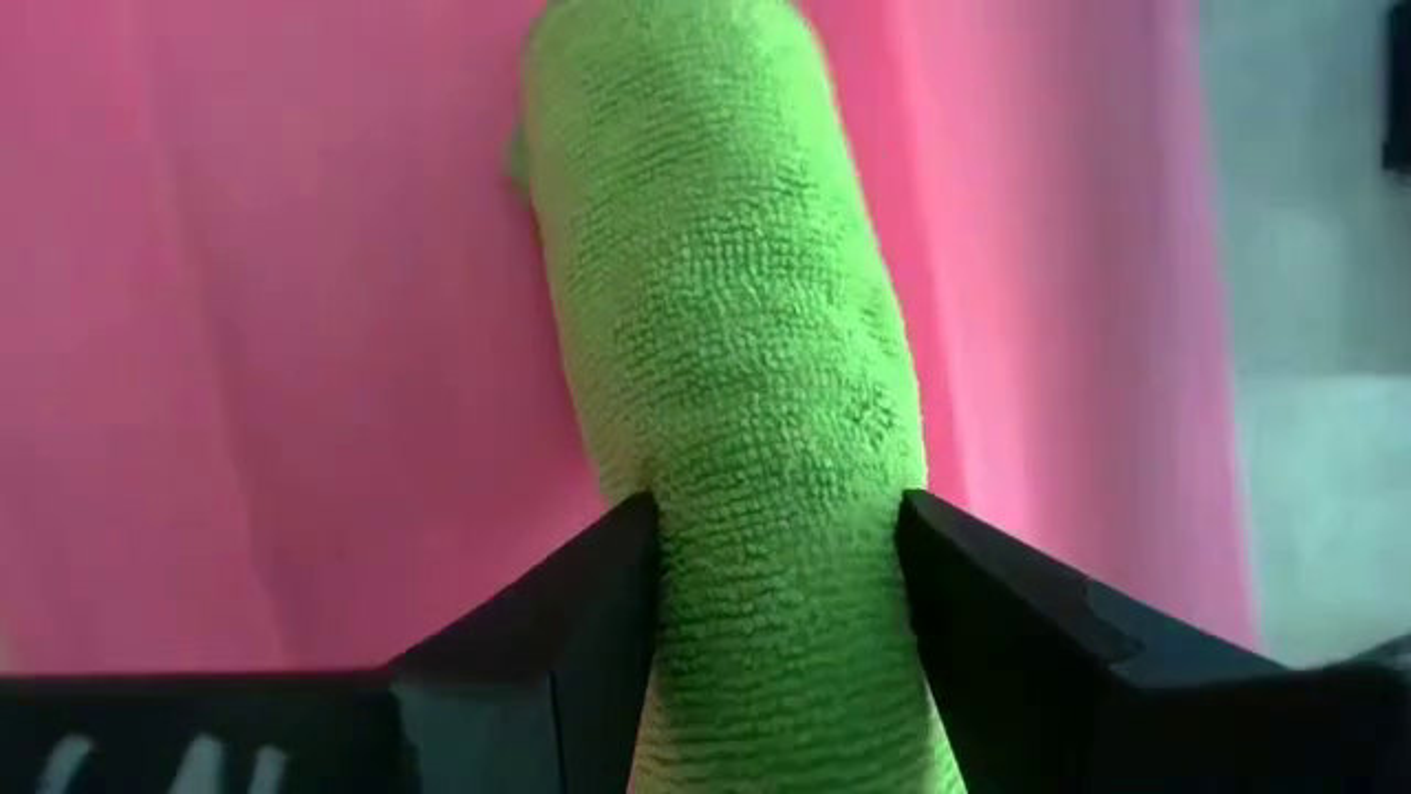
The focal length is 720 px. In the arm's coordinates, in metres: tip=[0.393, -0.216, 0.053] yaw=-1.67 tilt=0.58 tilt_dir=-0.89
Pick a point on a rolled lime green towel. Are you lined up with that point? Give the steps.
Rolled lime green towel: pixel (728, 378)
Where the gripper would land: (774, 520)
Error right in the image: about -0.011 m
Error up in the image: about 0.021 m
Image right, in the arm's axes = (cos(yaw), sin(yaw)) = (cos(-1.67), sin(-1.67)) = (-0.099, -0.995)
Image up, in the arm's axes = (-sin(yaw), cos(yaw)) = (0.995, -0.099)
Move = error right * image right + error up * image up = -0.011 * (-0.099, -0.995) + 0.021 * (0.995, -0.099) = (0.022, 0.009) m
Target = tip + move = (0.393, -0.216) + (0.022, 0.009) = (0.415, -0.207) m
Distance to move = sqrt(0.022^2 + 0.009^2) = 0.024 m
Lined up (within 0.02 m)? 0.024 >= 0.02, so no
